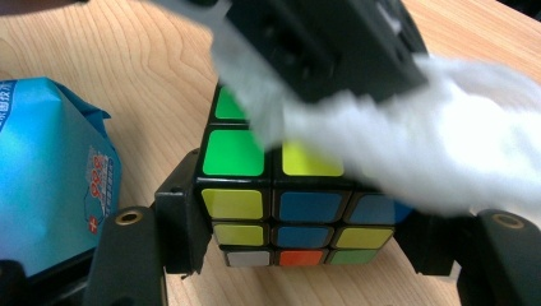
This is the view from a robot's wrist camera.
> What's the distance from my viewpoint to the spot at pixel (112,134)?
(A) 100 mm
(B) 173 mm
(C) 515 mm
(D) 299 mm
(B) 173 mm
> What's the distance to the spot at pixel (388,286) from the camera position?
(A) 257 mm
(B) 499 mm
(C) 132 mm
(C) 132 mm
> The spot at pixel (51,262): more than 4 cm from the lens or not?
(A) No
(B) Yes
(B) Yes
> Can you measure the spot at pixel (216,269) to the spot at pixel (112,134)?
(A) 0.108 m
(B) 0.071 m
(A) 0.108 m
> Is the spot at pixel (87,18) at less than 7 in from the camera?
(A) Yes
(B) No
(B) No
